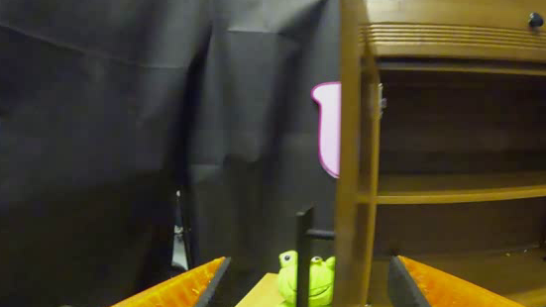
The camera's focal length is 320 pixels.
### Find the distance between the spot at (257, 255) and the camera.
Around 82.7 centimeters

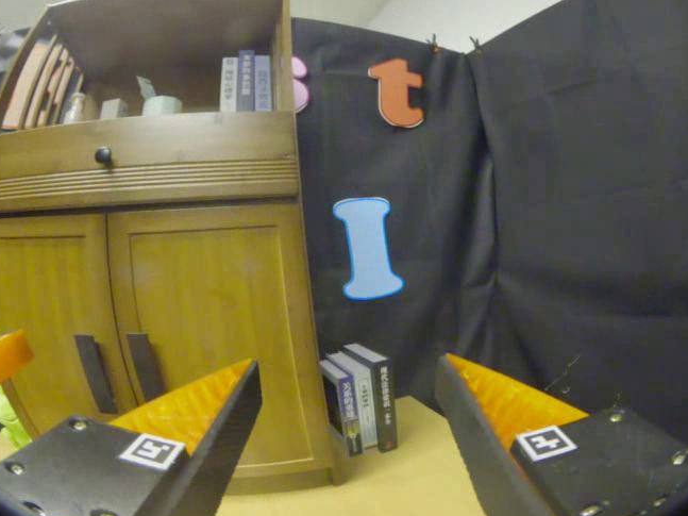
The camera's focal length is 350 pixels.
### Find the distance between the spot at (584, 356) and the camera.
Around 72.8 centimeters

